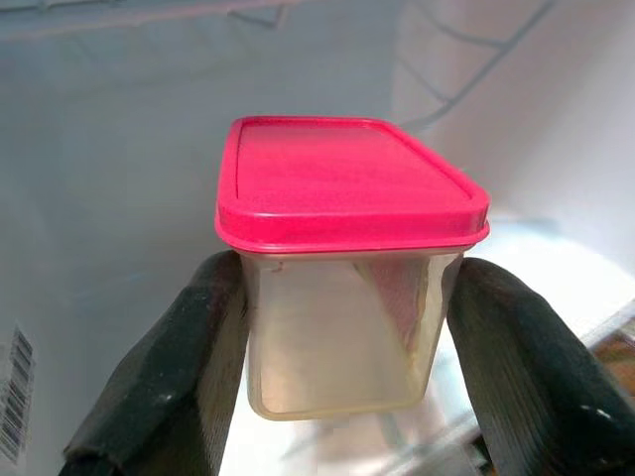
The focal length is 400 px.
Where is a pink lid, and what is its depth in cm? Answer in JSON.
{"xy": [310, 183], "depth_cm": 9.5}
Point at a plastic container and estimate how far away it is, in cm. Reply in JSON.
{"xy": [351, 223], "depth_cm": 8.1}
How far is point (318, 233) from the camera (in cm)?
8.0
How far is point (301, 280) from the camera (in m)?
0.090
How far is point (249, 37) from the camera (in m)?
0.243
